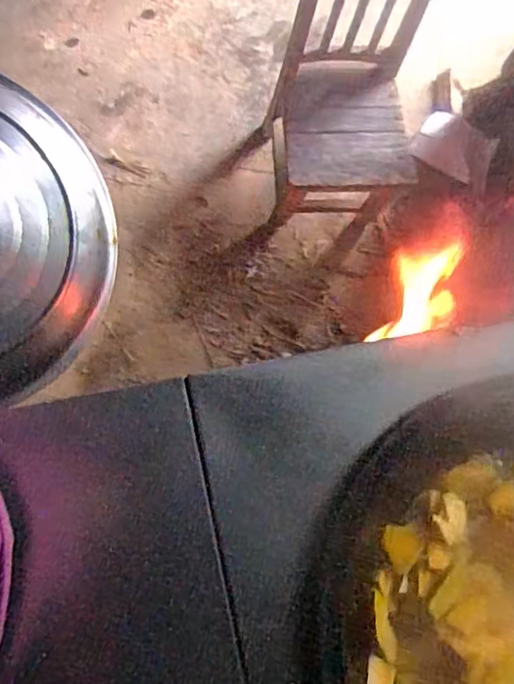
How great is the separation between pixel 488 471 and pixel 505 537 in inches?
2.58

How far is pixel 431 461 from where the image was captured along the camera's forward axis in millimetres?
631

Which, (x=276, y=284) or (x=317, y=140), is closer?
(x=317, y=140)

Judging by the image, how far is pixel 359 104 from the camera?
1442 millimetres

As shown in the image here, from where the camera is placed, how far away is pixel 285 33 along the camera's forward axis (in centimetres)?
172.1

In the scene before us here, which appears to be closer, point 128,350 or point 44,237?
point 44,237

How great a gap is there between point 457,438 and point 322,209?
40.27 inches

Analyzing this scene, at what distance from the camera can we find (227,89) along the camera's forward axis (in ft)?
5.591

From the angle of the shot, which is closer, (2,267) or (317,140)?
(2,267)

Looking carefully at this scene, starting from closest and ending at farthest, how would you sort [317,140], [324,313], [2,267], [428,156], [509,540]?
[509,540] < [2,267] < [317,140] < [324,313] < [428,156]

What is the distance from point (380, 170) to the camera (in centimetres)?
143.6

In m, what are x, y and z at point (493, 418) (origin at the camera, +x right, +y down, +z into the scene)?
(0.238, 0.077, 0.645)

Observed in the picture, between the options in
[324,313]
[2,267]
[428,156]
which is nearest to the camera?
[2,267]

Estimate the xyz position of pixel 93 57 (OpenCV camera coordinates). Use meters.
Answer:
(-0.449, -0.779, 1.622)

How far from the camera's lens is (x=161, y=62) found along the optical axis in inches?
65.64

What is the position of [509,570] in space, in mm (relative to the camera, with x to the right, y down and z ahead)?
(245, 224, 623)

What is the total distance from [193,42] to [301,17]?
1.607 ft

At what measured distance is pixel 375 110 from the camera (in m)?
1.453

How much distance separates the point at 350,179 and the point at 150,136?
569 mm

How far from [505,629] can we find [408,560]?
104mm

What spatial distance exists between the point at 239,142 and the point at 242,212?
0.653 feet

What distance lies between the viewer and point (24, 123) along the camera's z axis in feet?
2.501

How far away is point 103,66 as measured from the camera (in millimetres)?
1627
